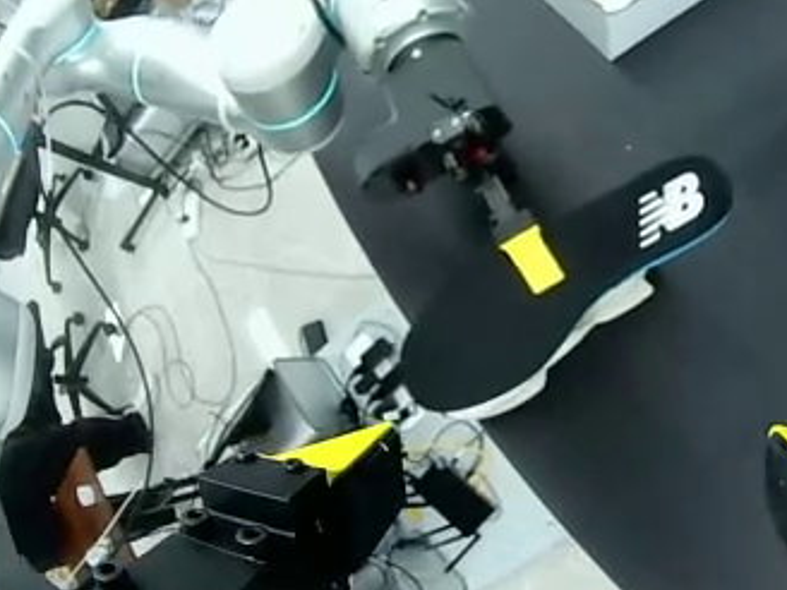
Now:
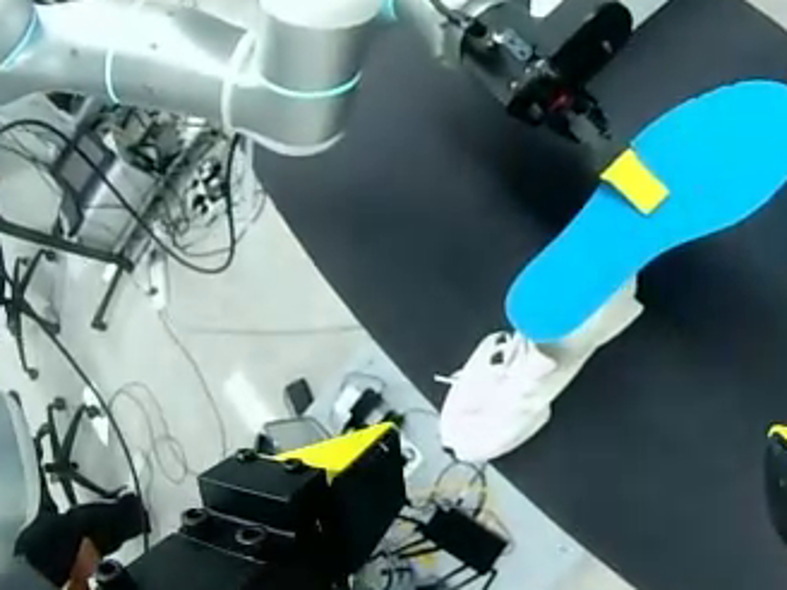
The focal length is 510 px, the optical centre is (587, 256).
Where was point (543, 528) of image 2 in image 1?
[531, 501]
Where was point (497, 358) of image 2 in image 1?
hidden
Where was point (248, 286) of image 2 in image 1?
[278, 226]
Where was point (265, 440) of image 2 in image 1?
[273, 377]
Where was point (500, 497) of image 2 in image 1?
[494, 463]
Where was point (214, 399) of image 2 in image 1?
[231, 330]
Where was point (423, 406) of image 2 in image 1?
hidden
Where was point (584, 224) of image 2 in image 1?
moved
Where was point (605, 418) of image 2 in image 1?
[599, 395]
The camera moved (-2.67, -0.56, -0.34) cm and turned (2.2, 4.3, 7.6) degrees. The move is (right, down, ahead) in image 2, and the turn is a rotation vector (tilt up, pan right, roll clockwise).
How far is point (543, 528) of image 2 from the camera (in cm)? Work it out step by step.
In image 1: (531, 501)
Lens distortion: too large to triangulate
Depth ≈ 113.1 cm
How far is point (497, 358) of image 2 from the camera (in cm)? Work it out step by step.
In image 1: hidden, so can't triangulate
Depth ≈ 52.7 cm
